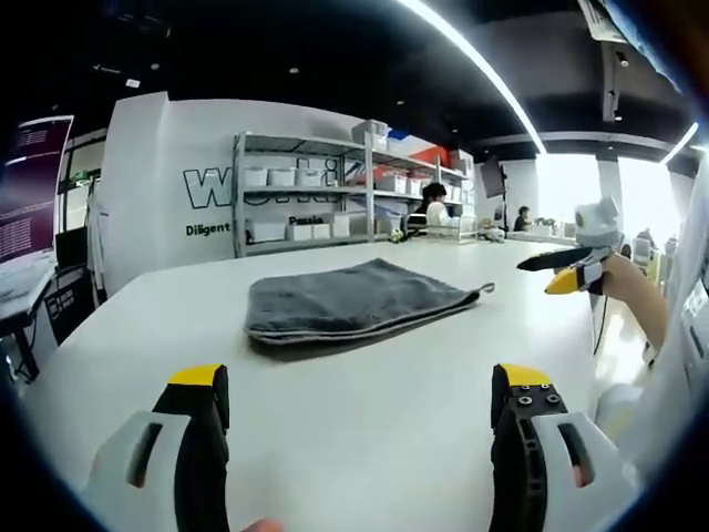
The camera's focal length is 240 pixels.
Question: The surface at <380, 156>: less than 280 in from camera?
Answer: Yes.

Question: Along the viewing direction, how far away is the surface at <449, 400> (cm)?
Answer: It's 15.6 cm away.

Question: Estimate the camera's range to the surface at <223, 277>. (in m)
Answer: Roughly 0.595 m.

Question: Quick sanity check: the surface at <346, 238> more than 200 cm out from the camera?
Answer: Yes.

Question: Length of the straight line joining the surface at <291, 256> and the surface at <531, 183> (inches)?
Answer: approx 254.5 in

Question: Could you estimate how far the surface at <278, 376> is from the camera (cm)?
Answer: 19.7 cm from the camera.

